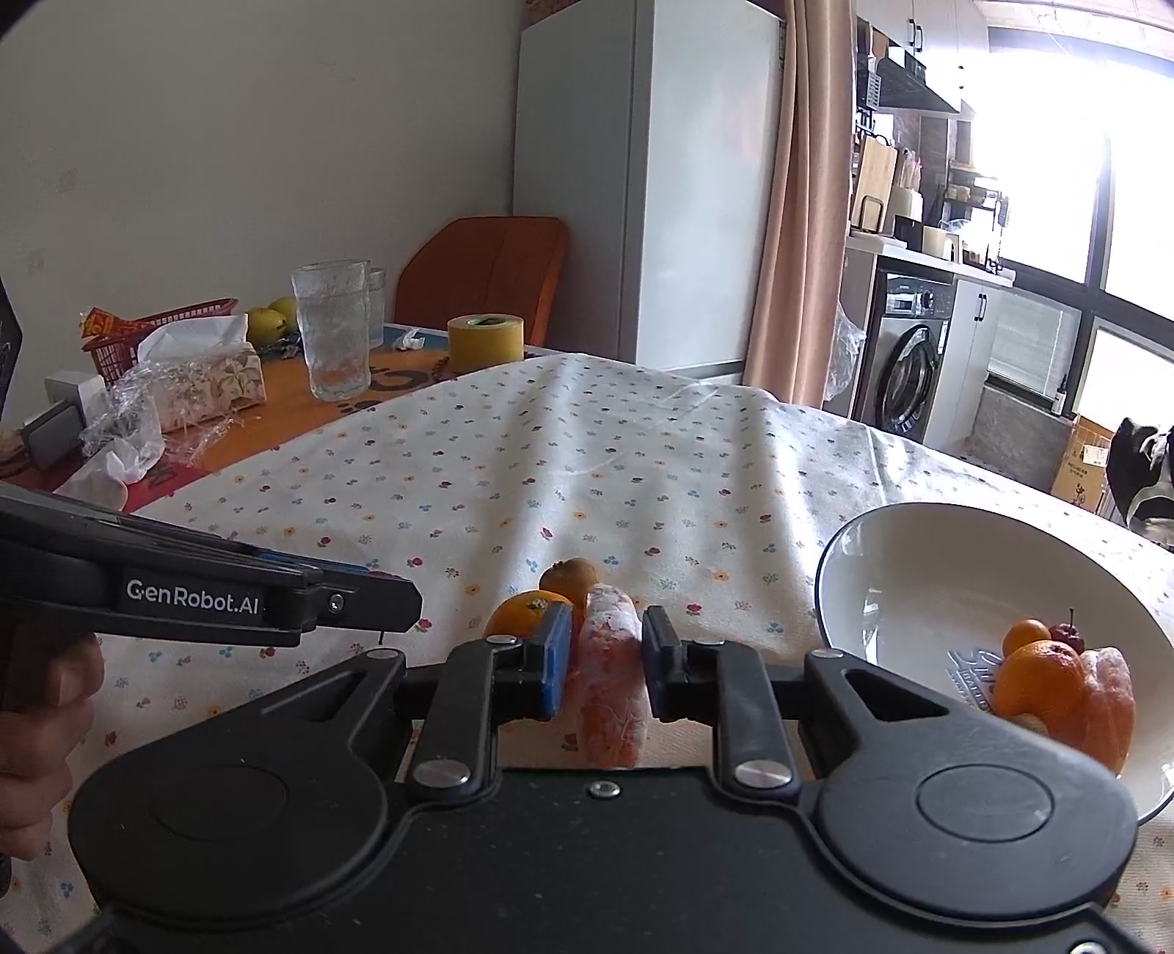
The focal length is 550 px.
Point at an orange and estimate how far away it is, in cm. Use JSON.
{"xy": [1041, 677], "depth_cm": 15.2}
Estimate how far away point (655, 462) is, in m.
0.374
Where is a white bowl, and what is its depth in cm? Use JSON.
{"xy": [919, 588], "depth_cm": 23.9}
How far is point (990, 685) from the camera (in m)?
0.187
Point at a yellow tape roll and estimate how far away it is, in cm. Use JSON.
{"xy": [478, 343], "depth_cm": 52.6}
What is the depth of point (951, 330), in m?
1.754
